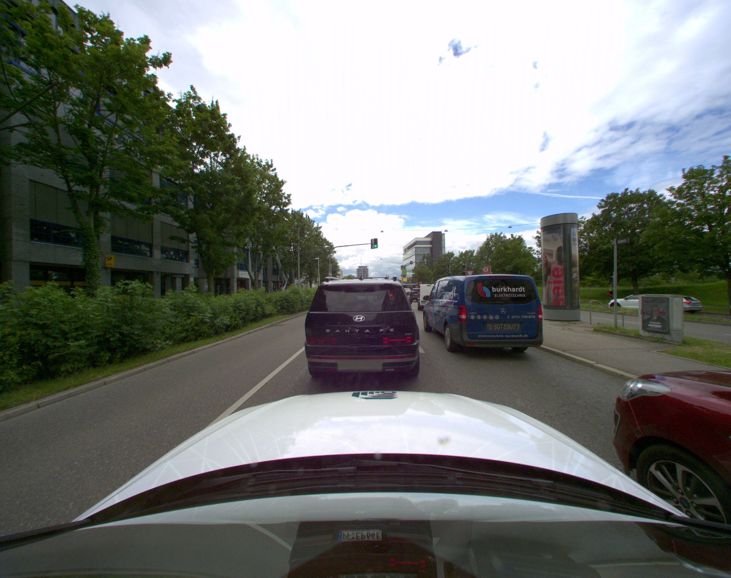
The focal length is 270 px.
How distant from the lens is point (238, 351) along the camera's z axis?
7310mm

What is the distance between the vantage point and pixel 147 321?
21.7 feet

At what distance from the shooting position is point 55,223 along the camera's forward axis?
44.1 feet

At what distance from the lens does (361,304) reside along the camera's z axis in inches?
160

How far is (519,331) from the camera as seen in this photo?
18.8ft

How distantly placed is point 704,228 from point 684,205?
10.4ft

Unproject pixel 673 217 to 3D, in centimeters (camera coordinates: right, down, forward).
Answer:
(2443, -555, 2209)

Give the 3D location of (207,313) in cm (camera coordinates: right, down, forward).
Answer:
(-533, 83, 897)

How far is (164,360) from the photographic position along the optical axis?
6354 millimetres

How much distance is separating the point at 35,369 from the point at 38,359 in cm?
29

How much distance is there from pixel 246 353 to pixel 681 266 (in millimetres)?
40810

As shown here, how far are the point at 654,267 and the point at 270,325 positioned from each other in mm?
43052

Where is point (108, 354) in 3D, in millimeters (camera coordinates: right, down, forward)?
(-5544, 1411, 5787)

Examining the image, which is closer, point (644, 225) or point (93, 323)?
point (93, 323)

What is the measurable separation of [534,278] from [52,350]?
30.2ft

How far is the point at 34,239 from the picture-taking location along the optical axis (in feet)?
41.6

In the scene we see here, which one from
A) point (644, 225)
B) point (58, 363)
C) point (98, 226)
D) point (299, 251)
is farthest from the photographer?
point (299, 251)

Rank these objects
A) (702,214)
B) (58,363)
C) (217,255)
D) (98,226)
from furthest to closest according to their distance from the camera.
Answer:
1. (702,214)
2. (217,255)
3. (98,226)
4. (58,363)

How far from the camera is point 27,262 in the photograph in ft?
40.2

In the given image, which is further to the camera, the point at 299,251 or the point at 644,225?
the point at 299,251

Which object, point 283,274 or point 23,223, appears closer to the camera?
point 23,223

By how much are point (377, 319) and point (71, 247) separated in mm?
18582

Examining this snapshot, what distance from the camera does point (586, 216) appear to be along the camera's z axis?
31926 mm
